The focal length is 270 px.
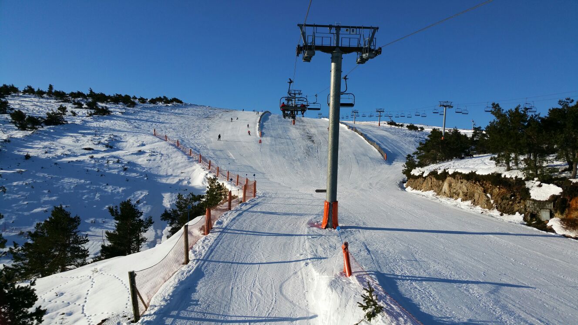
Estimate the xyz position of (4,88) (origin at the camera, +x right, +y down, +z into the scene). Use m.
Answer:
(-62.95, -16.45, 60.44)

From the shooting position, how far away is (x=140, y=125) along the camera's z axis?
46.9m

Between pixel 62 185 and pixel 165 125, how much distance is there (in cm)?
2749

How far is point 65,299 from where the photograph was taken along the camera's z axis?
9.45 metres

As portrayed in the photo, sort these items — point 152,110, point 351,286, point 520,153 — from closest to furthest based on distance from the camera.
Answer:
point 351,286, point 520,153, point 152,110

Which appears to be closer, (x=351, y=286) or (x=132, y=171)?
(x=351, y=286)

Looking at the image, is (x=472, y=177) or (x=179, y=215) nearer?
(x=472, y=177)

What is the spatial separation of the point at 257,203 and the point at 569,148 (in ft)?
46.6

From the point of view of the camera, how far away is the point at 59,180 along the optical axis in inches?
959

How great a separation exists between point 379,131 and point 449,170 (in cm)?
4326

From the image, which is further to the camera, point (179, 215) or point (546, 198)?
point (179, 215)

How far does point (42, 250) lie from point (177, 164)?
1650cm

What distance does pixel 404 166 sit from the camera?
27750mm

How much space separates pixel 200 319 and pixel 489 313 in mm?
5512

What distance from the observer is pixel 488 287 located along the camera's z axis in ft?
20.1

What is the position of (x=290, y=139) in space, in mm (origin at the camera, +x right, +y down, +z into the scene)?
(179, -3729, 45062)

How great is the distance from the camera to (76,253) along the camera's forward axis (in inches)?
612

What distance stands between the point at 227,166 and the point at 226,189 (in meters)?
10.8

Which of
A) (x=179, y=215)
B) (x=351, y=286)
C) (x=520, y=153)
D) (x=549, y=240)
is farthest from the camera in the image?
(x=179, y=215)

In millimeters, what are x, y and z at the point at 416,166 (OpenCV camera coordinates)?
(11575, 355, 24781)

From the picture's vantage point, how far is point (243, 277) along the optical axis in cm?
690

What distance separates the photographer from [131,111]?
2254 inches

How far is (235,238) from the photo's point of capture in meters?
9.52
